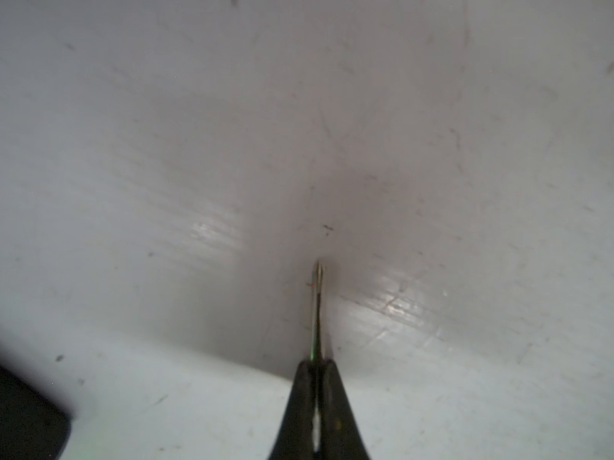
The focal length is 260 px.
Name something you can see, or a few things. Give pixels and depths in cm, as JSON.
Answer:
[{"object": "screwdriver", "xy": [319, 303], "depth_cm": 8.6}]

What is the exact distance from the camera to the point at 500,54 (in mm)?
59

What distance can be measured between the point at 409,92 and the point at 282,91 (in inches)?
1.24

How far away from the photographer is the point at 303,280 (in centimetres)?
8.3

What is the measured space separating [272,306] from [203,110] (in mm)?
58

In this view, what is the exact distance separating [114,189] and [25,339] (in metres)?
0.065

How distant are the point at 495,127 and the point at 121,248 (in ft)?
0.359

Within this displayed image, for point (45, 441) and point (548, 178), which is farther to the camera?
point (45, 441)

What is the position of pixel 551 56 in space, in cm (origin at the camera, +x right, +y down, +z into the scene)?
(5.9, -3.9, 5.9)

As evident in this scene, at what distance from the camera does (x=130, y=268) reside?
8.1 centimetres

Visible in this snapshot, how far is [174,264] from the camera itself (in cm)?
8.1

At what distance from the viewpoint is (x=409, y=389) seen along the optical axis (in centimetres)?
9.9

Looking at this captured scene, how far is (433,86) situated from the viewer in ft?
0.204

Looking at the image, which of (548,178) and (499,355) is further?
(499,355)

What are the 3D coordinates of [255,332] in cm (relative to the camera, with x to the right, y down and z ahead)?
(-1.8, 3.3, 9.0)

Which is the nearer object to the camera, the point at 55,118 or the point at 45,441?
the point at 55,118

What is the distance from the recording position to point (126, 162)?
0.070m

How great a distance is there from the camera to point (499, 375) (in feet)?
0.314
